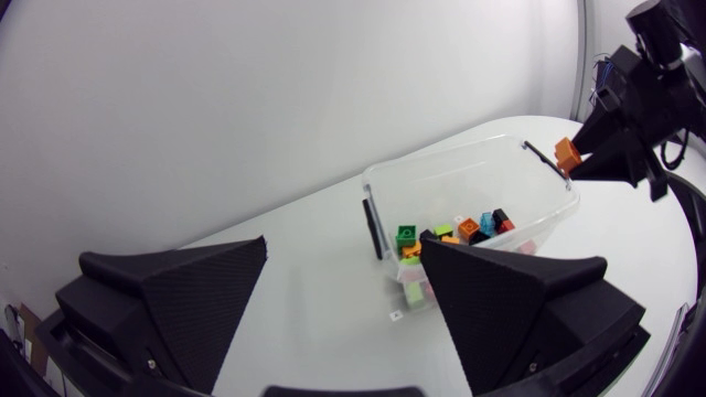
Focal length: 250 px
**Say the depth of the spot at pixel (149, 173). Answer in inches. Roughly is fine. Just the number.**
18

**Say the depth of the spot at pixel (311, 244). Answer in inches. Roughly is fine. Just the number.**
20

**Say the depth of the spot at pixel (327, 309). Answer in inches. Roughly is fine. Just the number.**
15

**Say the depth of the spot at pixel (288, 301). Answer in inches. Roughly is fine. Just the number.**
16

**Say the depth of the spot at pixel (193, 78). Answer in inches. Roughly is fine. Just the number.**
16

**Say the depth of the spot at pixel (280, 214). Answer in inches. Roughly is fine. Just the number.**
24

